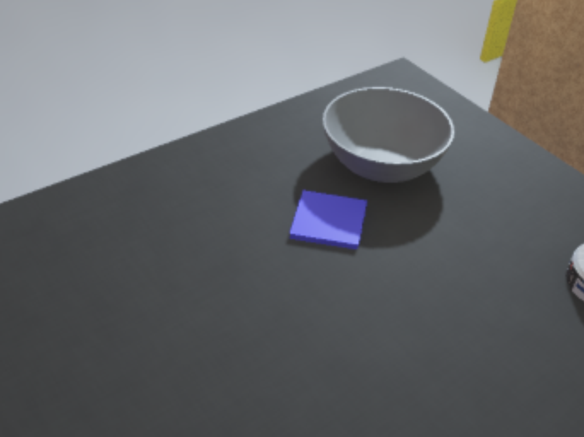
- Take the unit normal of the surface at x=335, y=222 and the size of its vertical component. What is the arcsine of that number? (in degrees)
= 90
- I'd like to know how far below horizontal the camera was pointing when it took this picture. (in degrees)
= 42
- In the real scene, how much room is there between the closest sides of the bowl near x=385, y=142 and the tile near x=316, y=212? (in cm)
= 2.9
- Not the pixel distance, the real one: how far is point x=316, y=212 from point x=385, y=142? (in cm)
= 18.0
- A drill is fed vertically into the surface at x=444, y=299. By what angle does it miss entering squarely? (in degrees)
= 0
